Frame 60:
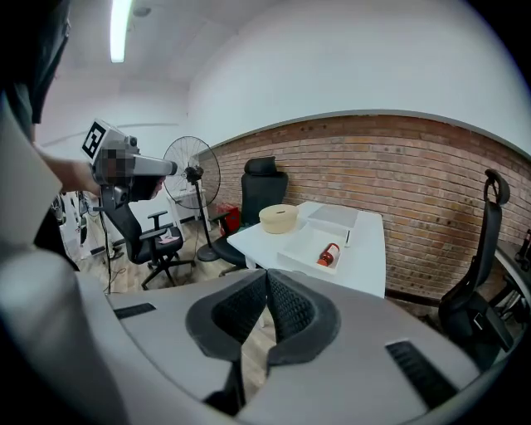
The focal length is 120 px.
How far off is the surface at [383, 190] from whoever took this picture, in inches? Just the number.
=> 27
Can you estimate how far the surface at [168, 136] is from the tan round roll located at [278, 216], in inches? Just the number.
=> 120
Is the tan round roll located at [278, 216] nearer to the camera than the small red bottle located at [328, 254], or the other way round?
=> small red bottle
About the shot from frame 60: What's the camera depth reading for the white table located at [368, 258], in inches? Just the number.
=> 14
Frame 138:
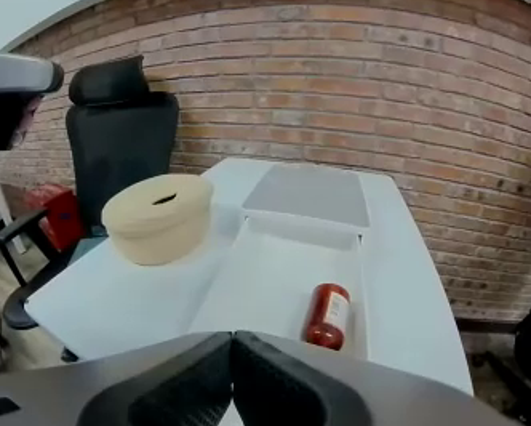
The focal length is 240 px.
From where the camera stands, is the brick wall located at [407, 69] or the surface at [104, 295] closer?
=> surface at [104, 295]
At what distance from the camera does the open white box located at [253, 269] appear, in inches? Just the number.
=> 14
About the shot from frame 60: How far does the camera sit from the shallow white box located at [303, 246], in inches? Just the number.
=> 18
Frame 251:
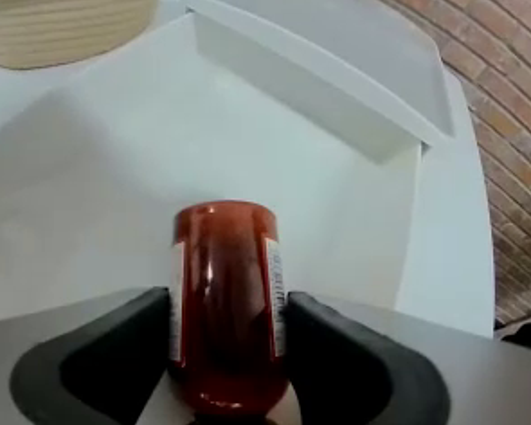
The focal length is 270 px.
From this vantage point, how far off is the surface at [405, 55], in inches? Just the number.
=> 8
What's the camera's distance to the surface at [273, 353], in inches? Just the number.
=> 4
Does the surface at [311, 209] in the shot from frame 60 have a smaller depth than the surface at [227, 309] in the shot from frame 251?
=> no
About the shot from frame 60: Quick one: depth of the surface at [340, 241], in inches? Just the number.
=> 18
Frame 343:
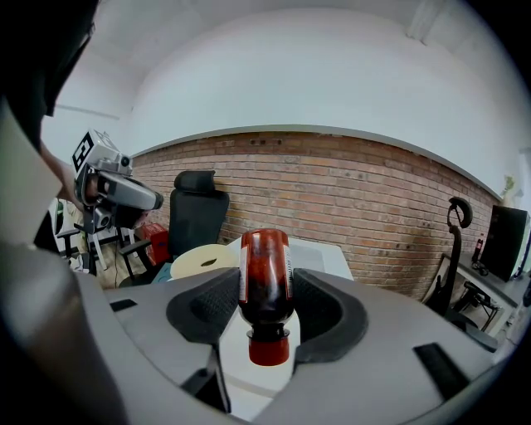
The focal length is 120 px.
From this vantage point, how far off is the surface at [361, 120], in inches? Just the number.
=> 20
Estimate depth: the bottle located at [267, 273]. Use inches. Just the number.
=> 4
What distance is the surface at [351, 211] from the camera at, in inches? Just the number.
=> 28
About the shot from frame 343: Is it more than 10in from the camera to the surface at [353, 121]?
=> yes
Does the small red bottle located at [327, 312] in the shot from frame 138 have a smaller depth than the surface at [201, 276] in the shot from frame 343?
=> no
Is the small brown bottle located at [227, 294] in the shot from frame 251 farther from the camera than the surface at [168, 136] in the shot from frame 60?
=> no
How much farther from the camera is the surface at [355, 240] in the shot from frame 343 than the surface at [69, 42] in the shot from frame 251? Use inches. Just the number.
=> 22
